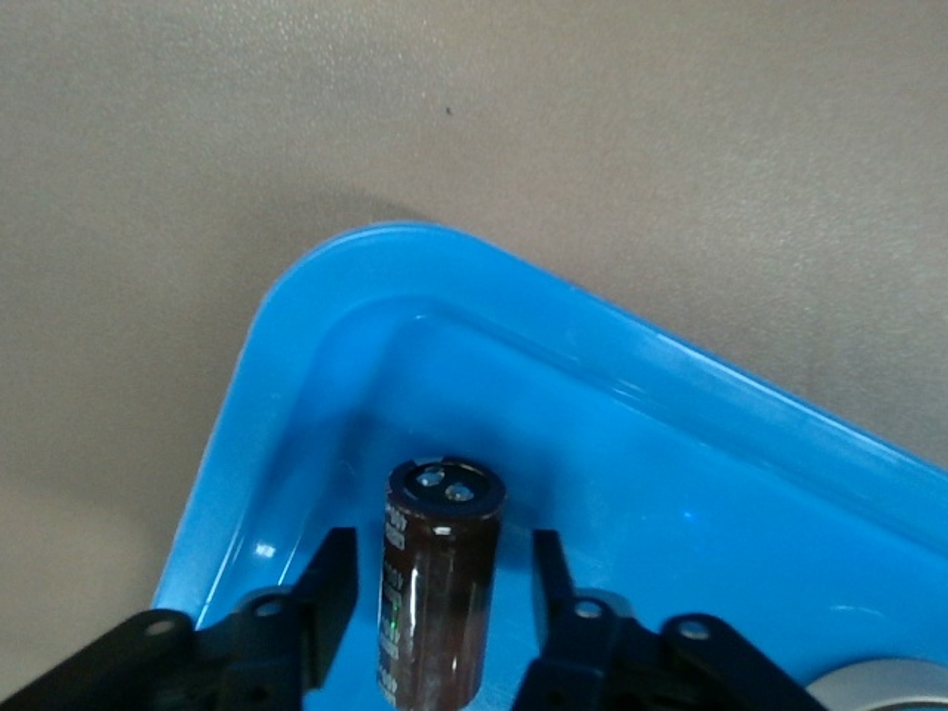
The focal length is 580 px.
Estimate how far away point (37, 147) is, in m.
0.141
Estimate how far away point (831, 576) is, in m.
0.159
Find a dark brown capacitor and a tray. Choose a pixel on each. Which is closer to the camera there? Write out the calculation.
Dark brown capacitor: at (446, 502), depth: about 13.3 cm
Tray: at (696, 489), depth: about 15.4 cm
Comparison: 13.3 < 15.4
Answer: dark brown capacitor
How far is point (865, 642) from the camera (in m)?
0.165
